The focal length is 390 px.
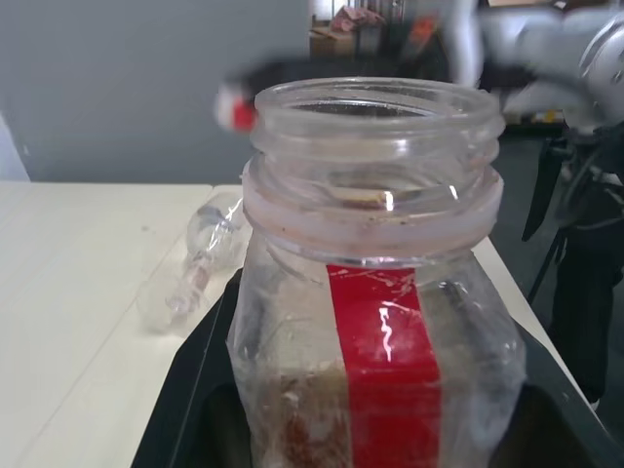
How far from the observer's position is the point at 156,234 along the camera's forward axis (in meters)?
0.481

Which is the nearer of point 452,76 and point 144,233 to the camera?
point 452,76

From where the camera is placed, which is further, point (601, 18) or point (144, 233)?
point (144, 233)

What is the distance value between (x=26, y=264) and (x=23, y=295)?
0.066m

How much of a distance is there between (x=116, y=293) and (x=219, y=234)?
0.120m

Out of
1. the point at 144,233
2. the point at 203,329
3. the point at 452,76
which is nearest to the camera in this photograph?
the point at 203,329

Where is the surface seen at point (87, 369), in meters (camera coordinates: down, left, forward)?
(0.108, 0.182, 0.308)

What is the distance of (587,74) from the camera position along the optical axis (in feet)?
0.721

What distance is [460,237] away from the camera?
6.2 centimetres

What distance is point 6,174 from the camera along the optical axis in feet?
2.214

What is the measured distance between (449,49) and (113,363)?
12.92 inches

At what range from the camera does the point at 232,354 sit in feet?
0.209

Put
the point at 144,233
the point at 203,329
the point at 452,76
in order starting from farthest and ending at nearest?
the point at 144,233 → the point at 452,76 → the point at 203,329

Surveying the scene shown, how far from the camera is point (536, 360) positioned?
0.067 metres

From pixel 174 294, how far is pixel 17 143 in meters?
0.598

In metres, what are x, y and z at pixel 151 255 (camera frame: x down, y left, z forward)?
(0.023, 0.184, 0.440)

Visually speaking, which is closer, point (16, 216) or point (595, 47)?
point (595, 47)

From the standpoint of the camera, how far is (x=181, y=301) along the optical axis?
335mm

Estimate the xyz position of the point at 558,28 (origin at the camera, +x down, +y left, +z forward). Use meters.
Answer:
(-0.115, -0.136, 0.209)

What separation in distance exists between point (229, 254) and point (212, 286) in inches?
1.59

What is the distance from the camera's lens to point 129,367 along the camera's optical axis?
12.15 inches

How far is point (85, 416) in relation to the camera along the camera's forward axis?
0.891 feet

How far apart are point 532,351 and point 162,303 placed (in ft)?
1.163
